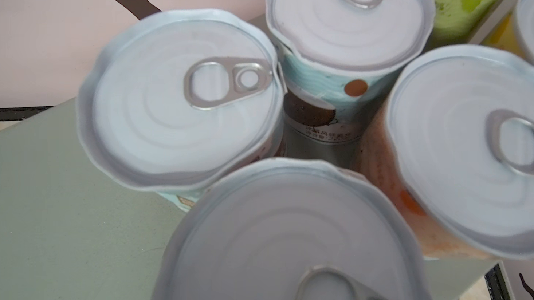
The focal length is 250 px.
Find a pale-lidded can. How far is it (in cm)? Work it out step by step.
Location: (178, 103)
Edge pixels: (91, 161), (272, 45)
Size in the image = sqrt((272 - 91)^2 + (161 - 45)^2) = 215 px
True size: about 7.4 cm
Depth = focal length * true size / size in the image = 250 * 7.4 / 215 = 8.6 cm
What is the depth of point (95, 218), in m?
0.132
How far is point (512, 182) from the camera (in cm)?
8.0
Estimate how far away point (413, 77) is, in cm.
9.4
